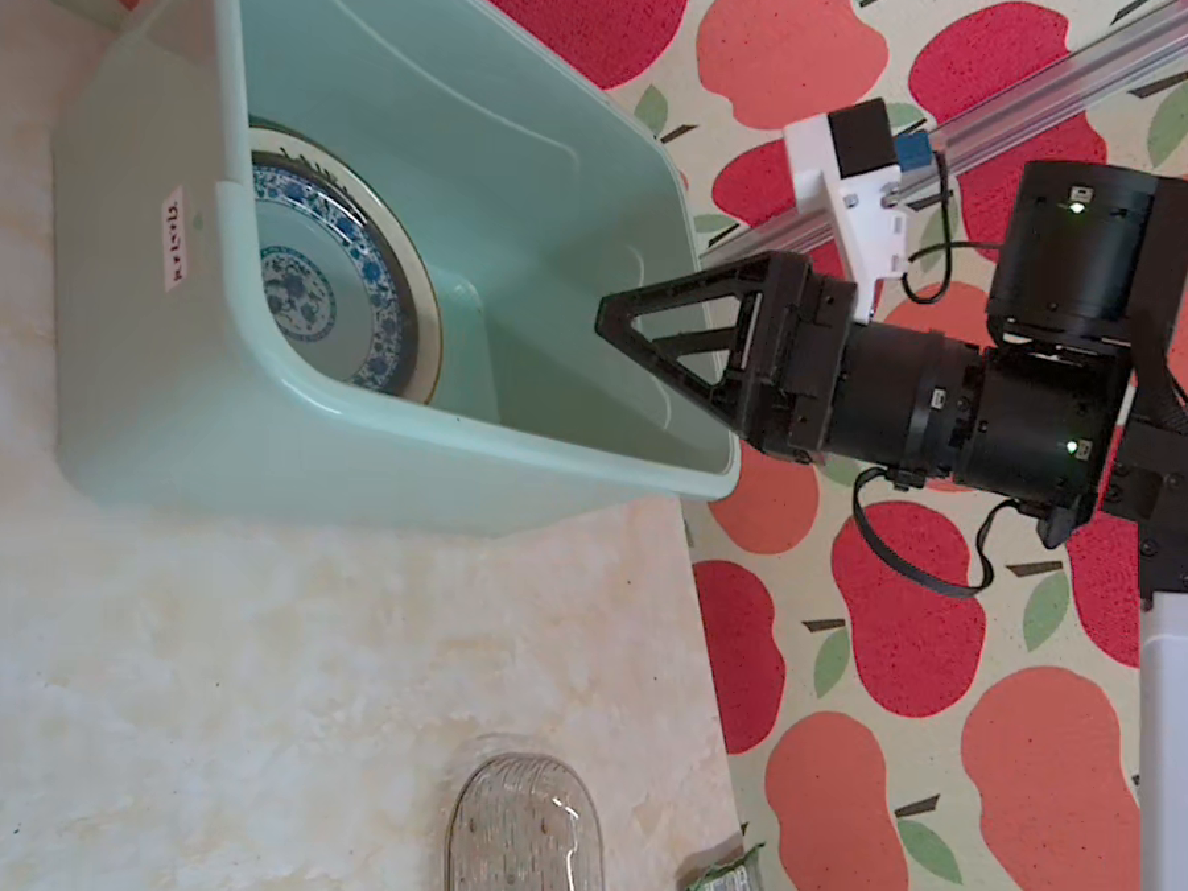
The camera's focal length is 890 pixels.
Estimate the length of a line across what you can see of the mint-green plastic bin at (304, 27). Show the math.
Actual size ≈ 36.9 cm
Opposite edges: (54, 178), (676, 178)
Size in pixels = 676 − 54 = 622 px
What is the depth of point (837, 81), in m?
0.746
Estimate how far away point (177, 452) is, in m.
0.386
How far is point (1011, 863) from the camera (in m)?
0.751
